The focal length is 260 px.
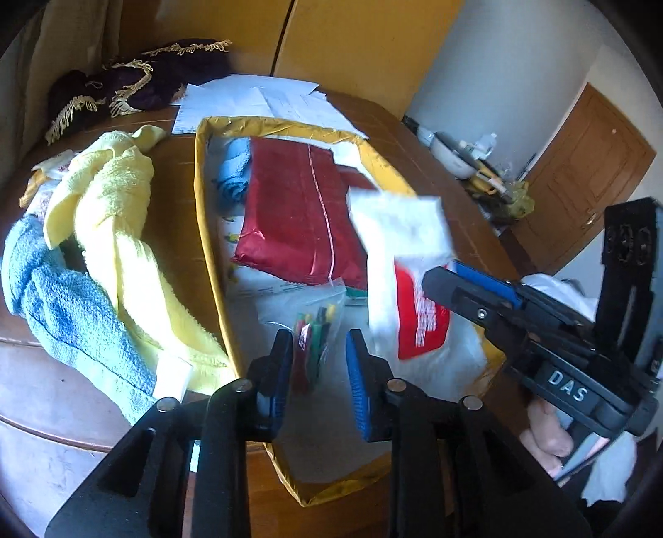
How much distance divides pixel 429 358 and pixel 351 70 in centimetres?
68.0

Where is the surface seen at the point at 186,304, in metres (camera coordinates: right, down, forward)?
(-0.094, 0.023, 0.146)

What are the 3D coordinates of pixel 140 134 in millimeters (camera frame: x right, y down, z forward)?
(-199, -144, 184)

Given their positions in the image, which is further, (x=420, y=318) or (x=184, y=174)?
(x=184, y=174)

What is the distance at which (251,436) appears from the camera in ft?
0.209

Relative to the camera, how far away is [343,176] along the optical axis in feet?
0.797

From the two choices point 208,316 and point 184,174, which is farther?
point 184,174

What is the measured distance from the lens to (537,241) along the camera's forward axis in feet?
6.410

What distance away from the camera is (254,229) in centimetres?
13.3

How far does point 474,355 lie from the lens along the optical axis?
0.629 feet

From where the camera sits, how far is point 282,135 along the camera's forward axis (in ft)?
0.809

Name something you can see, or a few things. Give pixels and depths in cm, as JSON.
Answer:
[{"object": "gold-rimmed tray", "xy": [202, 207], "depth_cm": 13.0}]

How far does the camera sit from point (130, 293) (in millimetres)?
109

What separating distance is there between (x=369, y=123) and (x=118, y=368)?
53.3cm

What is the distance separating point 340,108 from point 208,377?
0.525 meters

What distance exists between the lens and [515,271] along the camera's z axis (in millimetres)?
327

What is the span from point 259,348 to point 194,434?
7.4 centimetres

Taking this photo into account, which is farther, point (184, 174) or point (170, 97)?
point (170, 97)
